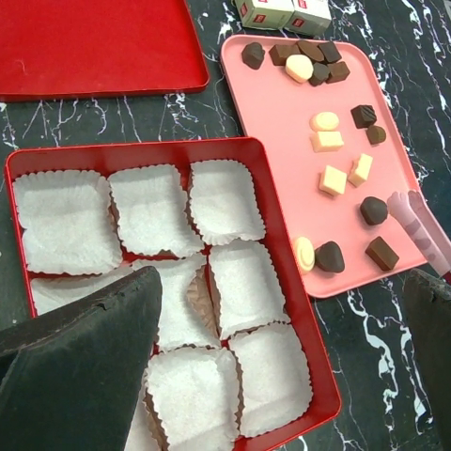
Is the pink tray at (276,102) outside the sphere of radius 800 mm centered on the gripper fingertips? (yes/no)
no

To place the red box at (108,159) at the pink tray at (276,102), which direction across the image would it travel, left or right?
right

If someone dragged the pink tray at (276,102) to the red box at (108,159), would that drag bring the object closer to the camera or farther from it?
closer

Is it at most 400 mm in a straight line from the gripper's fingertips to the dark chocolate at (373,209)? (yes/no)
yes

